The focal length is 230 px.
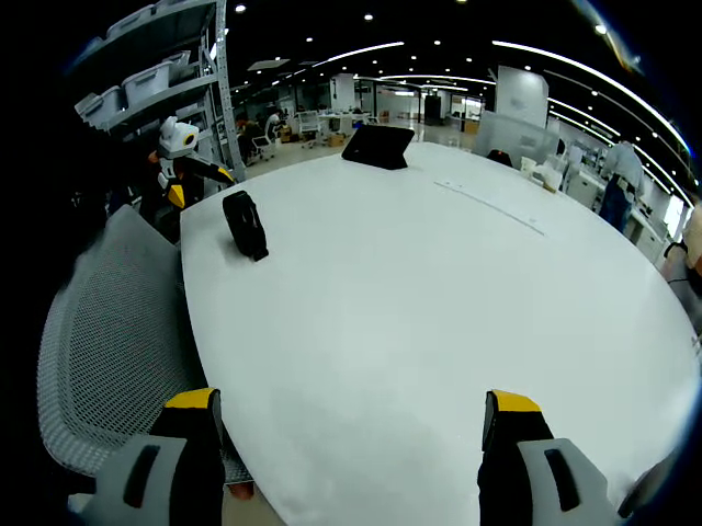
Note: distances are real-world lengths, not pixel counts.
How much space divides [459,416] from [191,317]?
0.308 meters

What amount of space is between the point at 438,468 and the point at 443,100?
6.215m

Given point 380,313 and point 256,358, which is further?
point 380,313

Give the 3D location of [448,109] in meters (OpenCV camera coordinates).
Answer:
(2.265, -4.035, 4.143)

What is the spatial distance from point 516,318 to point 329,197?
0.379 m

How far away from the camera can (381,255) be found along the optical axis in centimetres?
30.0

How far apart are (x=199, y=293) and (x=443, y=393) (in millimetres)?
313

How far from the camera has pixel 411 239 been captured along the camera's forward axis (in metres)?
0.324

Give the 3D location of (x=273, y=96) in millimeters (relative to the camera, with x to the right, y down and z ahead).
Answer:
(-1888, -4282, 4038)

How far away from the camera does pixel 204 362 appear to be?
0.194 metres

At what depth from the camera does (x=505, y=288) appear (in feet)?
0.812

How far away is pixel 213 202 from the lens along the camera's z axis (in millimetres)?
515

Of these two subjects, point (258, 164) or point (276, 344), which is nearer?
point (276, 344)

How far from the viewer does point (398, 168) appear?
0.559m

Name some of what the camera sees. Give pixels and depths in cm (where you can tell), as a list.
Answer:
- mesh chair [104,341]
- tape measure [244,224]: 30.2 cm

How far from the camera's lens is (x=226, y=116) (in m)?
0.784

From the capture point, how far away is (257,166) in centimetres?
313.0

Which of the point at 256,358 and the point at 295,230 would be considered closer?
the point at 256,358
